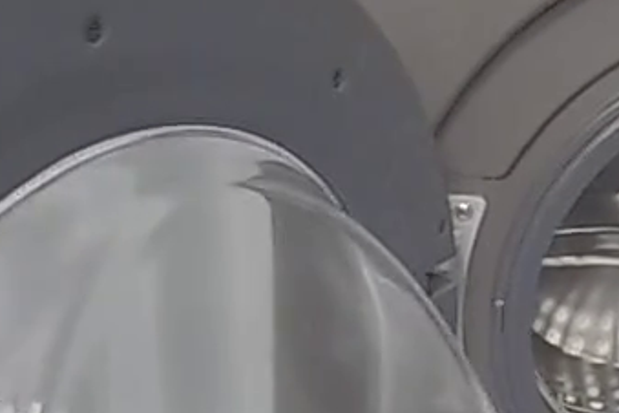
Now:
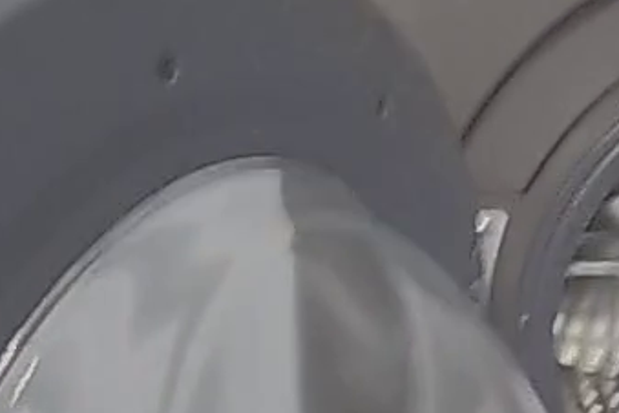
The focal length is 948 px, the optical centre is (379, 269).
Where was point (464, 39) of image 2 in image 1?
[450, 21]
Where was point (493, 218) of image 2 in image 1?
[469, 201]
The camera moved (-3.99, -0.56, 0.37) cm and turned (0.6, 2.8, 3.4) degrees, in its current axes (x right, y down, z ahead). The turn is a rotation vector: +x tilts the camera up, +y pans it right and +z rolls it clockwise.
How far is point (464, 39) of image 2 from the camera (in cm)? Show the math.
In image 1: (450, 21)
Lens distortion: small
Corrected for the turn = (450, 21) rotated by (-0.6, -2.8, -3.4) degrees = (389, 30)
Parallax in x = 389 - 464 = -75 px
Pixels from centre = 389 - 379 = 10 px
Depth = (focal length * move right - pixels from centre * move ahead) / parallax = (948 * (-3.99) - 10 * 0.37) / (-75) = (-3782.52 - 3.7) / (-75) = -3786.22 / (-75) = 50.5 cm
